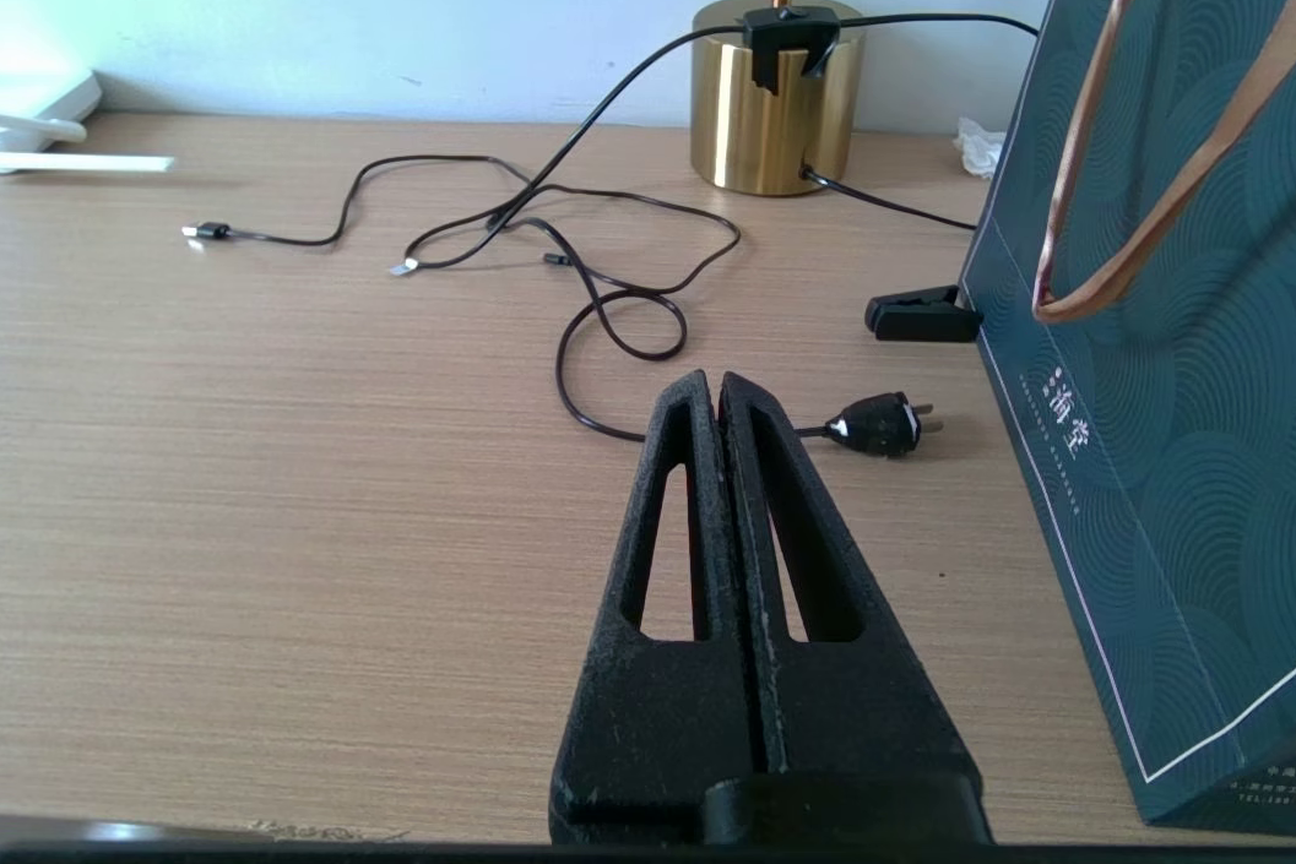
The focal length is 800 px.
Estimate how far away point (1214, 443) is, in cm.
25.7
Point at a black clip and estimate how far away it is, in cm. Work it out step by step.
Location: (920, 314)
Edges: (866, 313), (981, 313)
Size in the image = 981 − 866 = 115 px
True size ≈ 6.6 cm
Distance = focal length × true size ÷ size in the image = 800 × 6.6 ÷ 115 = 45.9 cm
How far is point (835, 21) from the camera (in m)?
0.502
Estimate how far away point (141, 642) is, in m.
0.328
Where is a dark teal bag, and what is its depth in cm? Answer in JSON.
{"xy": [1219, 406], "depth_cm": 25.4}
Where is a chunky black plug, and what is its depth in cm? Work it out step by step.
Location: (882, 427)
Edges: (835, 441), (926, 415)
Size in the image = √((926 − 835)² + (441 − 415)²) = 95 px
True size ≈ 4.7 cm
Distance = focal length × true size ÷ size in the image = 800 × 4.7 ÷ 95 = 39.6 cm
